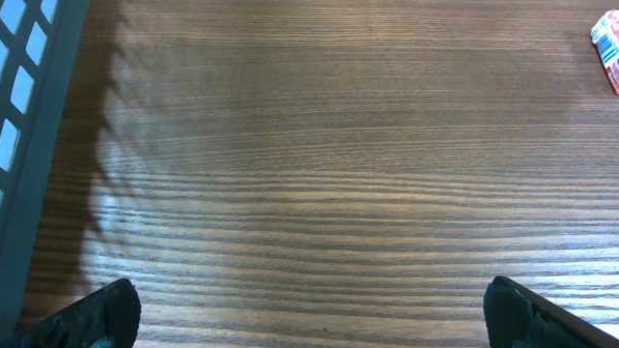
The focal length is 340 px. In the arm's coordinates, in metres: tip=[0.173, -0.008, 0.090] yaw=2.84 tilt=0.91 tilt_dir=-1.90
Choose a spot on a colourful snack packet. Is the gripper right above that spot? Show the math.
Colourful snack packet: at (618, 31)
Going straight down, the gripper lands at: (304, 320)
Error right in the picture ≈ 0.255 m
Error up in the picture ≈ 0.224 m
Picture right, in the arm's axes = (cos(yaw), sin(yaw)) = (cos(2.84), sin(2.84)) = (-0.955, 0.297)
Picture up, in the arm's axes = (-sin(yaw), cos(yaw)) = (-0.297, -0.955)
Move = error right × picture right + error up × picture up = 0.255 × (-0.955, 0.297) + 0.224 × (-0.297, -0.955) = (-0.310, -0.138) m
New position = tip + move = (0.173, -0.008) + (-0.310, -0.138) = (-0.137, -0.146) m
Length of the move = √((-0.310)² + (-0.138)²) = 0.339 m
Lined up (within 0.02 m)? 0.339 ≥ 0.02, so no
